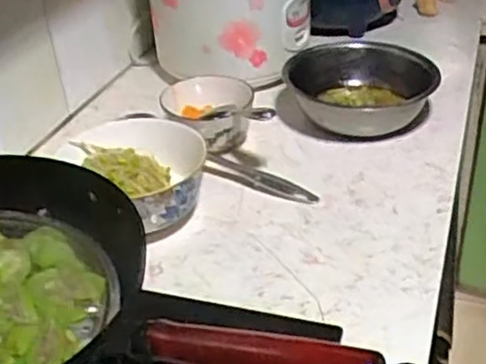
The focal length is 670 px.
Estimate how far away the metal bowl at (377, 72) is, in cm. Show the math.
Edge pixels: (282, 79), (441, 79)
Physical size: about 24.0 cm
Apparent size = 441 - 282 = 159 px
Depth = focal length * physical size / apparent size = 670 * 24.0 / 159 = 101.1 cm
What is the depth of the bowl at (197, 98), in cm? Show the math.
Edge pixels: (158, 102), (253, 102)
Physical size: about 13.4 cm
Apparent size = 253 - 158 = 95 px
Depth = focal length * physical size / apparent size = 670 * 13.4 / 95 = 94.5 cm
